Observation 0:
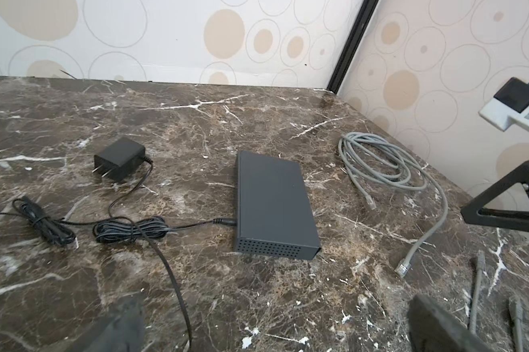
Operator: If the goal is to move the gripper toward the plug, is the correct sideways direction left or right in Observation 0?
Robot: left
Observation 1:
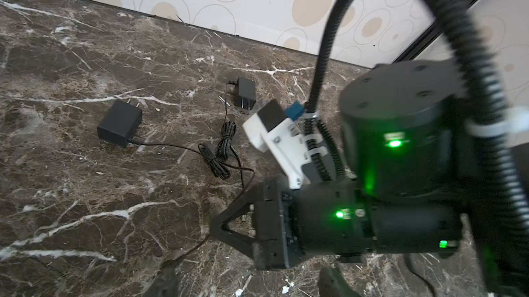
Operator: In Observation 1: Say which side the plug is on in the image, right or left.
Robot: left
